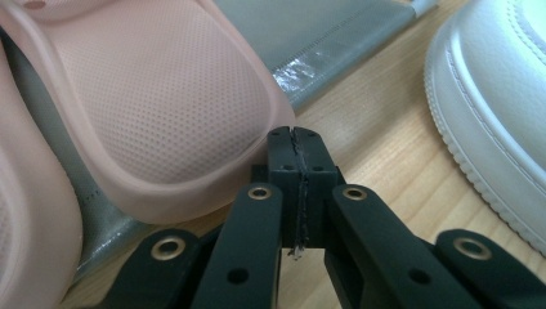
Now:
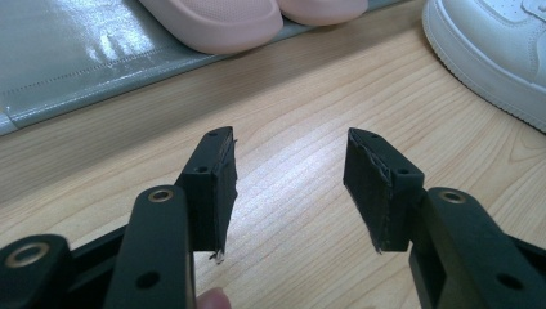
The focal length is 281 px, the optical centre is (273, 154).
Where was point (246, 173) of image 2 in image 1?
out of view
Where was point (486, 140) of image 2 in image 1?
out of view
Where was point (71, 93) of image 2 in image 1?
out of view
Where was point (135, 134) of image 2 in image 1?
out of view
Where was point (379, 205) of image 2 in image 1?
on the gripper
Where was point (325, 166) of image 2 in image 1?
out of view
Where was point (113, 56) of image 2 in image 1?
out of view
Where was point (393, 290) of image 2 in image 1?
out of view
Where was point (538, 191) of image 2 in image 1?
out of view
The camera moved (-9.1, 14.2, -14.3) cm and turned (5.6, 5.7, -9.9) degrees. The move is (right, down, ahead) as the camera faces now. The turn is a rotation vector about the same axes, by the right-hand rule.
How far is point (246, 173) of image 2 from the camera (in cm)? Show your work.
Same point in image 1: out of view, so can't triangulate
Estimated depth ≈ 17.8 cm
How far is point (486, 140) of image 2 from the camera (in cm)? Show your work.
Same point in image 1: out of view, so can't triangulate
Estimated depth ≈ 23.7 cm
